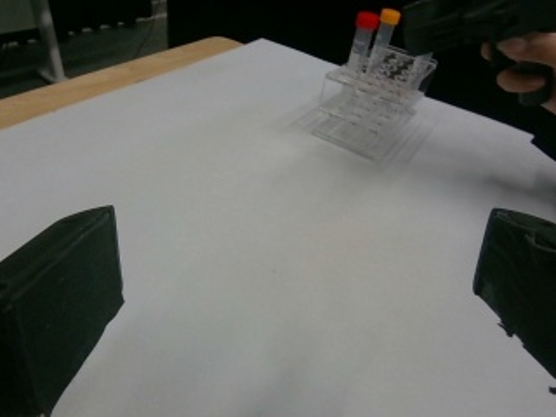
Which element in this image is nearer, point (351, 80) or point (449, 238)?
point (449, 238)

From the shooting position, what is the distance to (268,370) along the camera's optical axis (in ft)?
0.728

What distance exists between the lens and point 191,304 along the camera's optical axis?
247 millimetres

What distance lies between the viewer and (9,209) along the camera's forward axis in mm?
282

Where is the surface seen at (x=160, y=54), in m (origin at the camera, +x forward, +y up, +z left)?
(0.602, 0.249, 0.191)

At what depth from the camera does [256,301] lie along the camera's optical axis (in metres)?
0.257

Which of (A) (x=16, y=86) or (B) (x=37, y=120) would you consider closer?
(B) (x=37, y=120)

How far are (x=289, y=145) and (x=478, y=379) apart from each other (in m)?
0.274

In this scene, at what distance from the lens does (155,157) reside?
1.188 feet

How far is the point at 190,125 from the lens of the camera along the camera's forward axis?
413mm

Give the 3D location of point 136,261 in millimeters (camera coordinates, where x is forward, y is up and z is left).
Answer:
(266, -38, 102)

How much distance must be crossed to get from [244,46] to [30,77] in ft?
5.070

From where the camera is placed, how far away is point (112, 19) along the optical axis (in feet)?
7.330

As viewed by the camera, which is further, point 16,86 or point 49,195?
point 16,86

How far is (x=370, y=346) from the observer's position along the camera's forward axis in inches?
9.64

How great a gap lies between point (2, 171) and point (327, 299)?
293mm

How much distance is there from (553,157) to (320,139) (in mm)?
277

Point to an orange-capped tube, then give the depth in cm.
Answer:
(388, 26), 44.1 cm
